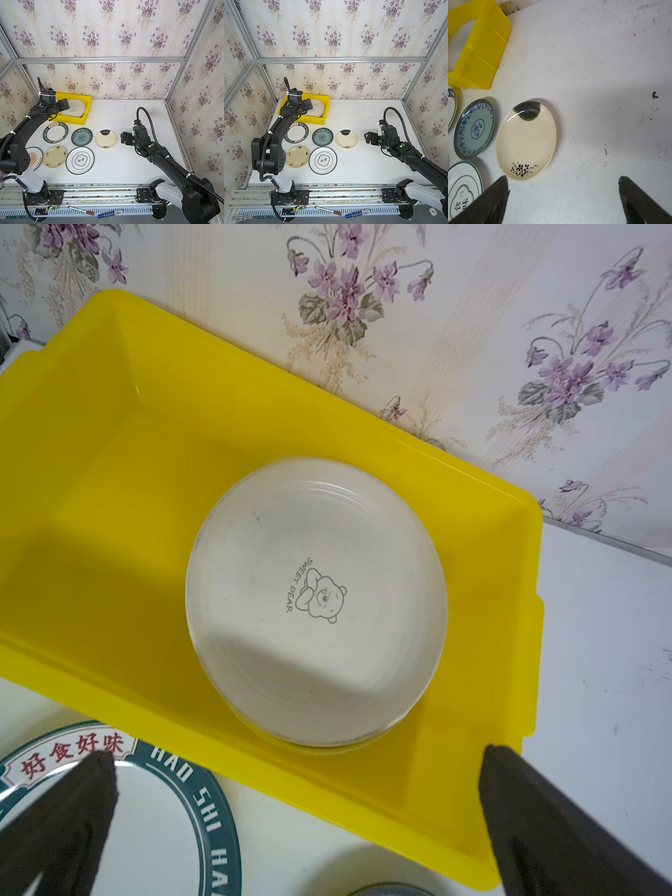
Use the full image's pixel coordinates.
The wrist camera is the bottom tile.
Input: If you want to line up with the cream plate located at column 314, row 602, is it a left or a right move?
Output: Easy: right.
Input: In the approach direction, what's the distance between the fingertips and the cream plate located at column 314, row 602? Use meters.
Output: 0.191 meters along the approach axis.
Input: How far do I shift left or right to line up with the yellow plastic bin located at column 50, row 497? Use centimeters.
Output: 19.1 centimeters left, more or less.
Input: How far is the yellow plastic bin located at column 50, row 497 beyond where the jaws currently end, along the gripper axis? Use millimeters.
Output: 220 millimeters more.
